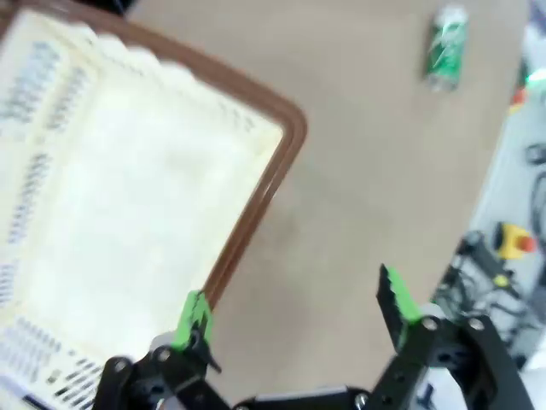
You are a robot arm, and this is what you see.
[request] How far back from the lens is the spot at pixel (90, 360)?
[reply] Its depth is about 0.357 metres.
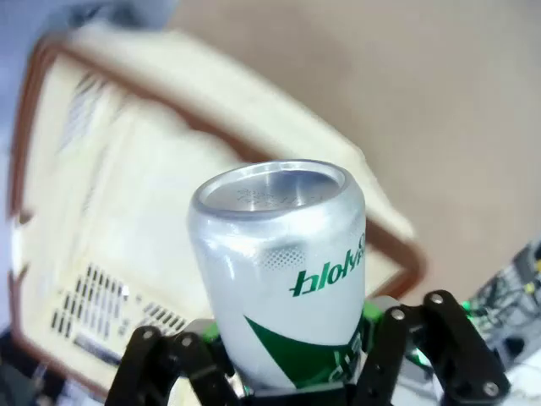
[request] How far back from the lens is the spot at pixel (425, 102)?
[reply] Its depth is about 0.303 metres.
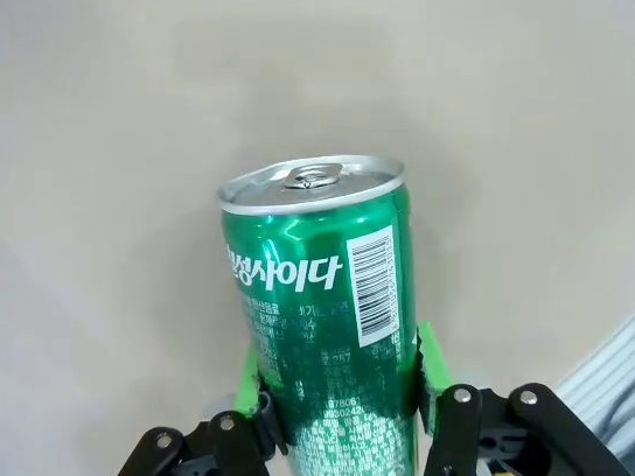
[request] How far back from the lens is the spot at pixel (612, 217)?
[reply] Its depth is about 0.198 metres.
